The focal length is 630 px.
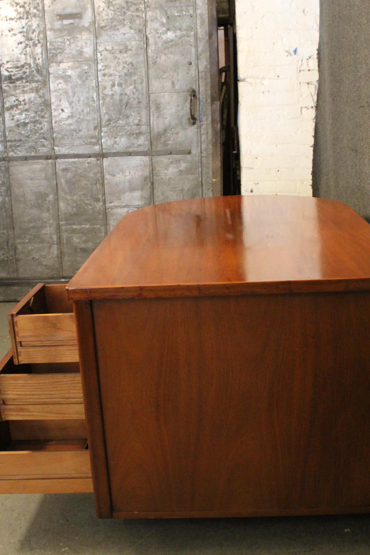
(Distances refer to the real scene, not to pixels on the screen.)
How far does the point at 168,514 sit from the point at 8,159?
240 centimetres

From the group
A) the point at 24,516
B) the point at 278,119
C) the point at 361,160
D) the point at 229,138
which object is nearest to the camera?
the point at 24,516

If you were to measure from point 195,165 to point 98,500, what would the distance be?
2126mm

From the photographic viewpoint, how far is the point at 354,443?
1.34 m

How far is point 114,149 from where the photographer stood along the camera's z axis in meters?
3.25

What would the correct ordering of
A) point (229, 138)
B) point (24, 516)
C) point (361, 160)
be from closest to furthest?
point (24, 516) → point (361, 160) → point (229, 138)

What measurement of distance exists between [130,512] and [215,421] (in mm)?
299

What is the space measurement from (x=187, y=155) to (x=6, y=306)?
128cm

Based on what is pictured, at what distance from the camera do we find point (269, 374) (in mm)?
1308

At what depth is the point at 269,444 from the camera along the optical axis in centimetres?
135

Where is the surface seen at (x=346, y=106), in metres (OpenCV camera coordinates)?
(0.59, -0.63, 2.29)

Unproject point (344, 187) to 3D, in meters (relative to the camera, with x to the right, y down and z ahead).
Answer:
(0.60, -0.34, 2.35)

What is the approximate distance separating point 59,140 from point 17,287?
2.77 feet

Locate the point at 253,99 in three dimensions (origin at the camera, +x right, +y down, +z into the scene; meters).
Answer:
(0.33, -0.86, 3.02)

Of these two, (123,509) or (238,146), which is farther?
(238,146)

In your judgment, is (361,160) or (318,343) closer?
(318,343)

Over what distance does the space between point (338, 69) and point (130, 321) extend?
1602 mm

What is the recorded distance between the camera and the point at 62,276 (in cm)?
345

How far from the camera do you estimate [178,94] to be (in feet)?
10.4

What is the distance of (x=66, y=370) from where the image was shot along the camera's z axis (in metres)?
1.84

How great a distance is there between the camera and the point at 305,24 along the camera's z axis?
2.92 metres

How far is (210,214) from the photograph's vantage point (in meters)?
1.91

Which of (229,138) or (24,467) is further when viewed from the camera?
(229,138)
